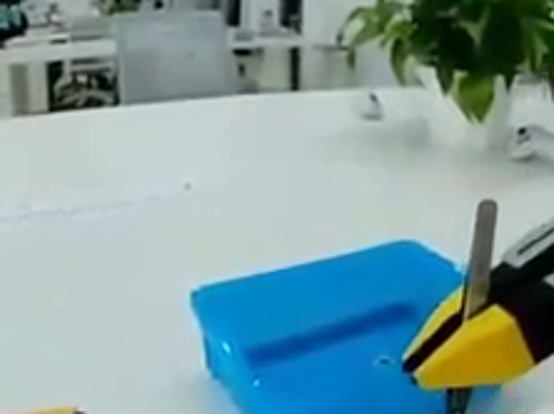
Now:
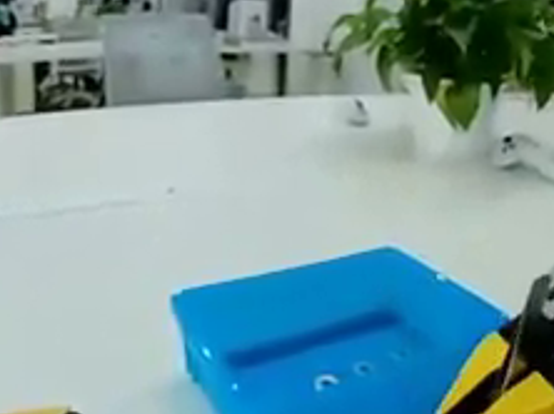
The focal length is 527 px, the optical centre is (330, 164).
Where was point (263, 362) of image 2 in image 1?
[284, 358]
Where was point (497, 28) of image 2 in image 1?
[511, 19]
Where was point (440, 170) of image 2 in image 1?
[455, 162]
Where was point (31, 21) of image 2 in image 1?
[43, 21]
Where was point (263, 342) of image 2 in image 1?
[282, 337]
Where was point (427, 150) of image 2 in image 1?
[442, 143]
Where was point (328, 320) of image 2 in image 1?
[346, 314]
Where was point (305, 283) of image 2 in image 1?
[324, 277]
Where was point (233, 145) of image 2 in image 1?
[248, 141]
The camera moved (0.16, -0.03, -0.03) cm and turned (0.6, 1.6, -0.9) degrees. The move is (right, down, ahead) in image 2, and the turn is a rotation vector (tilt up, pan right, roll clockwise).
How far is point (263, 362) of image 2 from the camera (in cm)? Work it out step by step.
Match in image 1: (284, 358)
Lens distortion: too large to triangulate
Estimated depth ≈ 31.5 cm
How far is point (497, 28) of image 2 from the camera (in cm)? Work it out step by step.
Match in image 1: (511, 19)
Lens distortion: too large to triangulate
Estimated depth ≈ 70.4 cm
